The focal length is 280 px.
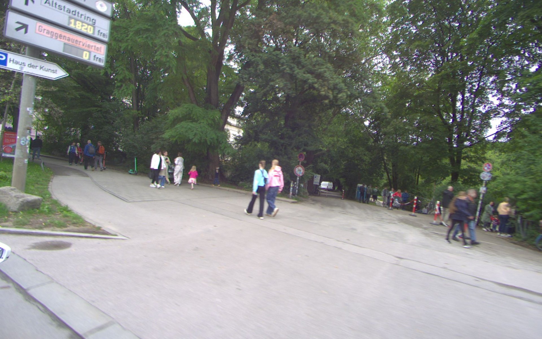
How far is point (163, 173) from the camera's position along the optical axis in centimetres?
1282

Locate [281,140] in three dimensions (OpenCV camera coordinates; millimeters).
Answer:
(446, -1755, 13950)

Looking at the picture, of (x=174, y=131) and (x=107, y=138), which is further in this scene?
(x=107, y=138)

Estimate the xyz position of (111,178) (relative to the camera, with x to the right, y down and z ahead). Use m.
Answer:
(-8.29, 0.07, 14.39)

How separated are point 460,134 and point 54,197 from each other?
28269 millimetres

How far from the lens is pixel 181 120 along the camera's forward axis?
1523 cm

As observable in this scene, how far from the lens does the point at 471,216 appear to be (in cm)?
759

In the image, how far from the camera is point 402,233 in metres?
8.65

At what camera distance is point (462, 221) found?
7.90 m

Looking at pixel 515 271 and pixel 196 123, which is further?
pixel 196 123

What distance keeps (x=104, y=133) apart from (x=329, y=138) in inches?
817

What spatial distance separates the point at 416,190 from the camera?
37945 mm

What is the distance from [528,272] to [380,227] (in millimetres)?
3871

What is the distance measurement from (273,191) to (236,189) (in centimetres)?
675

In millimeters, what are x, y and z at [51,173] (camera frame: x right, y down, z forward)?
(-10298, -140, 12991)

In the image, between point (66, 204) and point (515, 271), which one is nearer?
point (515, 271)

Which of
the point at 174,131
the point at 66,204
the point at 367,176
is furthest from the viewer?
the point at 367,176

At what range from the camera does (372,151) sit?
39512mm

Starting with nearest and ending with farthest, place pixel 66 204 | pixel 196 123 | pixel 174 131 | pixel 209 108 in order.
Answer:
pixel 66 204 → pixel 174 131 → pixel 196 123 → pixel 209 108

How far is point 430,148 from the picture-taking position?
25308 millimetres

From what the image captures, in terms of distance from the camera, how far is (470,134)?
2490 centimetres

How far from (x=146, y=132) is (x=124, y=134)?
2520mm

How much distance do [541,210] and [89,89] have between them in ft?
106
